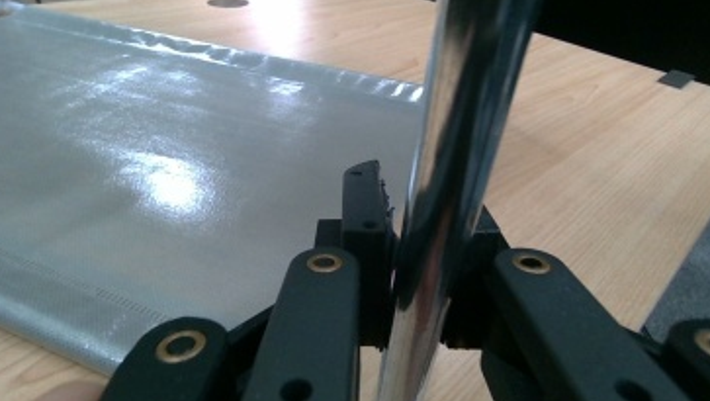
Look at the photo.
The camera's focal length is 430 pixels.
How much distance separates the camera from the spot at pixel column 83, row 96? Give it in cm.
Close to 29.8 centimetres.
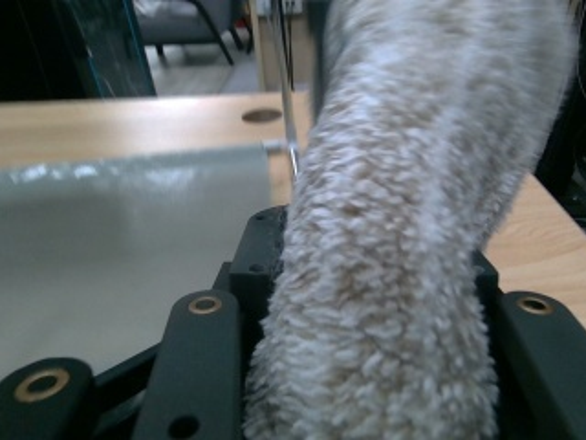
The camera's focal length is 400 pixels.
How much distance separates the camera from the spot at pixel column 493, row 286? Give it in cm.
Close to 7.7 centimetres.
